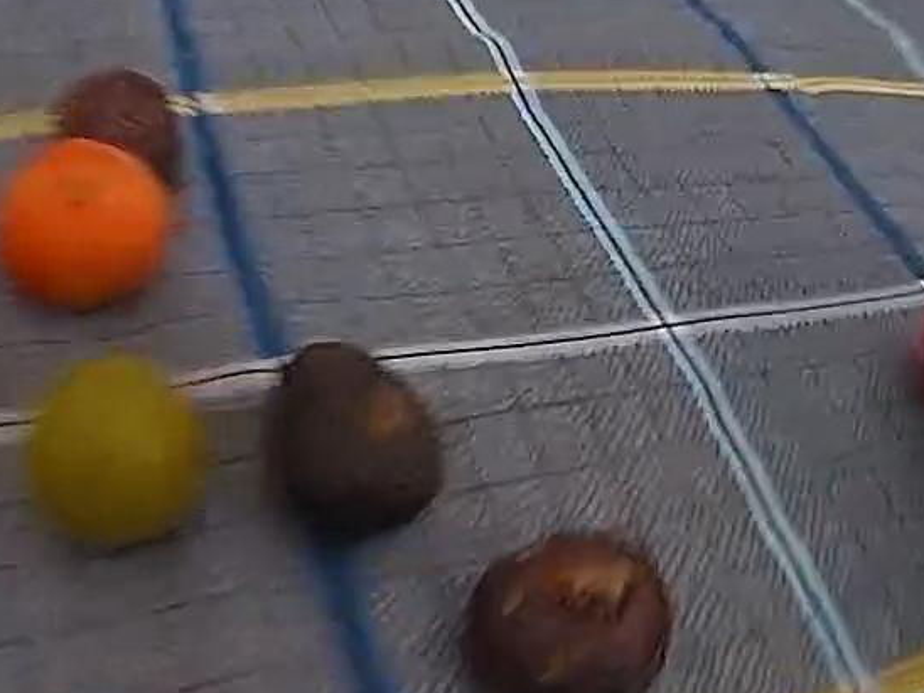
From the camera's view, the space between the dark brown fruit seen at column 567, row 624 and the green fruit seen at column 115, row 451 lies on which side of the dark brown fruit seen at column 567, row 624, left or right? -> left
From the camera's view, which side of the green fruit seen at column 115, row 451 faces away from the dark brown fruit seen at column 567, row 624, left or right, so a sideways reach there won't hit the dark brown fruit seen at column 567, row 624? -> left
